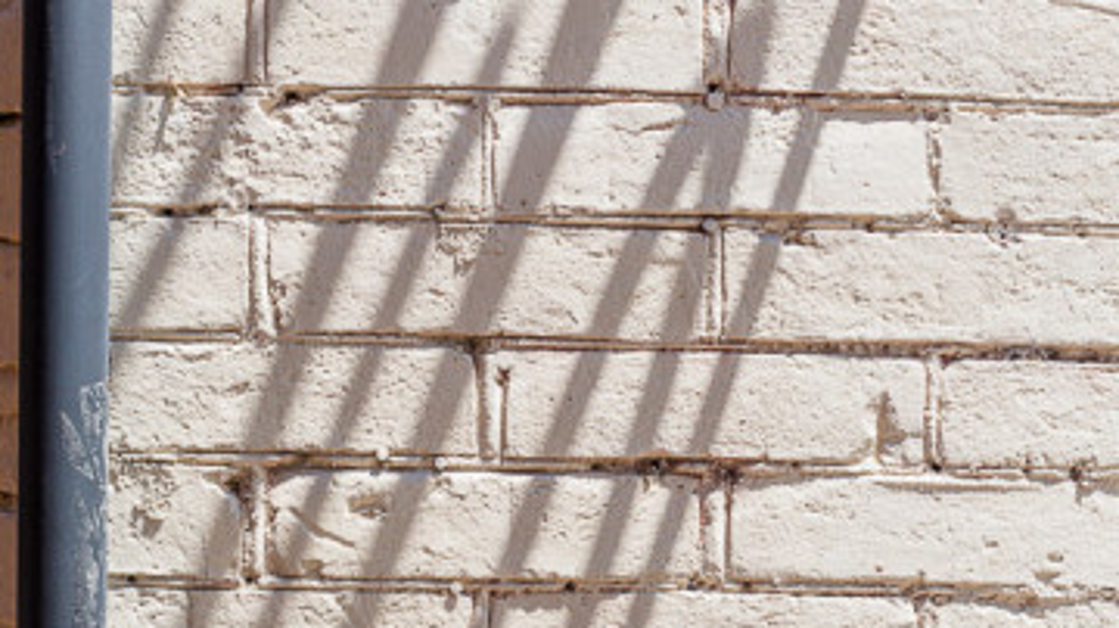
Query: Depth of the surface at (769, 181) from the viewer, in cm?
Result: around 115.7 cm
Query: Where along the depth axis is the brick at (486, 32), counting from the camera, in cm?
Result: around 115.0 cm
Query: Give the depth of the surface at (175, 424) relative to the camera. (in cm)
Result: around 114.6 cm
Query: Judge whether the surface at (402, 464) lies more than 50 cm away from the camera. Answer yes or no.
Result: yes
